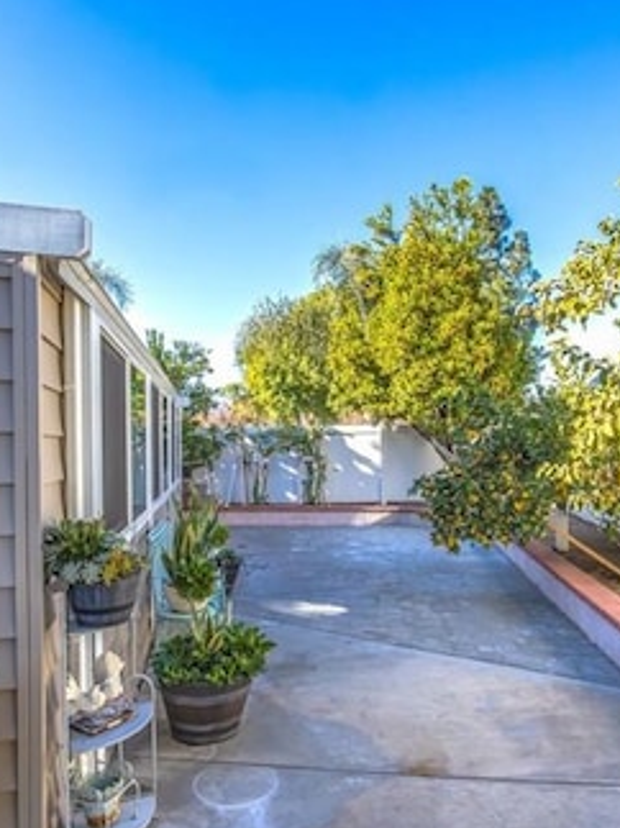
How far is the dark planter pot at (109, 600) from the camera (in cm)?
259.8
